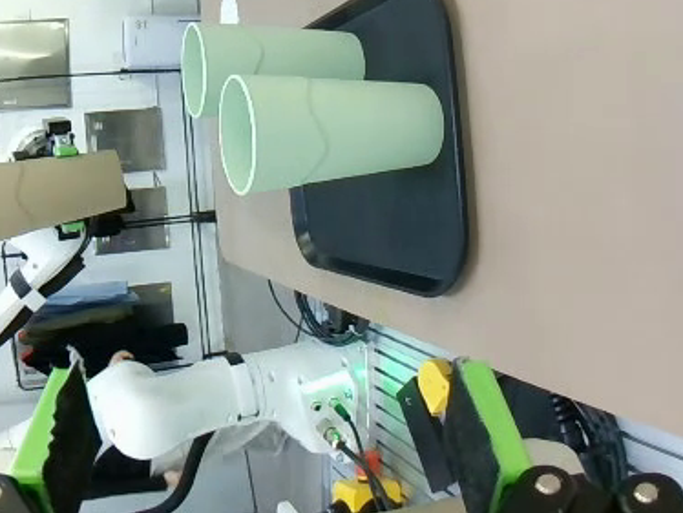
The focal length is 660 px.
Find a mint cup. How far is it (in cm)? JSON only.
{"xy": [218, 50], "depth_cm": 54.8}
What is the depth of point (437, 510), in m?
0.71
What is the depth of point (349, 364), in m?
0.99
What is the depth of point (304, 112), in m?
0.45
